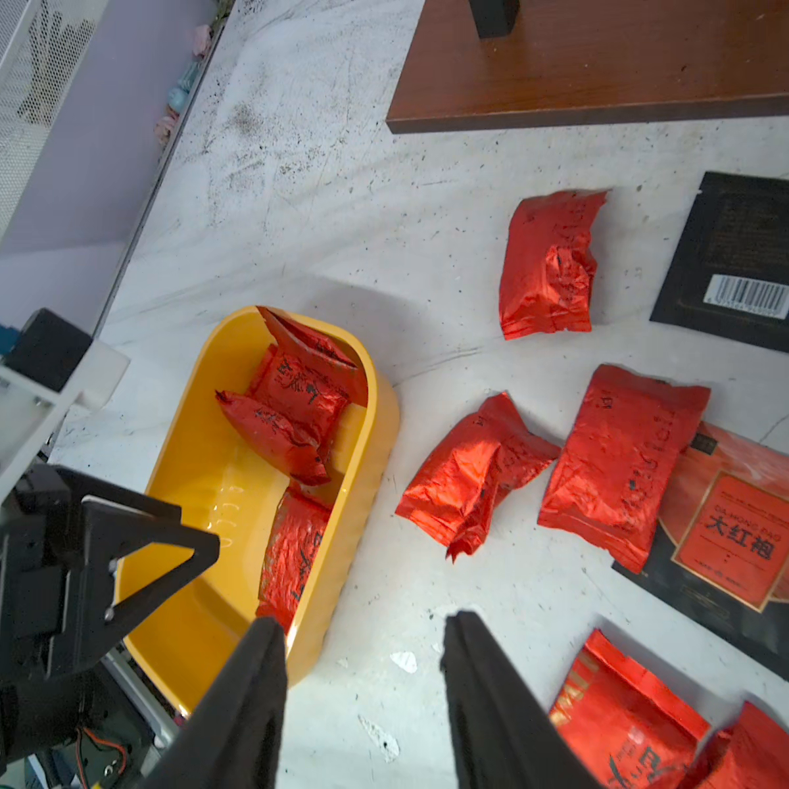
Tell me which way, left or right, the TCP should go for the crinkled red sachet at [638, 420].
Right
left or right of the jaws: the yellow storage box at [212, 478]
Left
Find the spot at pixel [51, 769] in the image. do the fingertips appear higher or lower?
Higher
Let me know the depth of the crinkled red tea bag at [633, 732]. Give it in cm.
20.9 cm
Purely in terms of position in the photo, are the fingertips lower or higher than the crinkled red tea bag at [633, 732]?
Higher
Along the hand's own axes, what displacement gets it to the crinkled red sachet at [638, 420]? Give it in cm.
Right 14.4 cm, down 3.1 cm and forward 13.8 cm
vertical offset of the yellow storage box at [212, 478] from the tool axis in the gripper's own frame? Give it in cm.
Down 14.5 cm
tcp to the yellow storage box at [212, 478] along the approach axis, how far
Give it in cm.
23.9 cm
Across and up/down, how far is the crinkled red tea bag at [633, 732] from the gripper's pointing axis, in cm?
Right 12.8 cm and down 14.3 cm
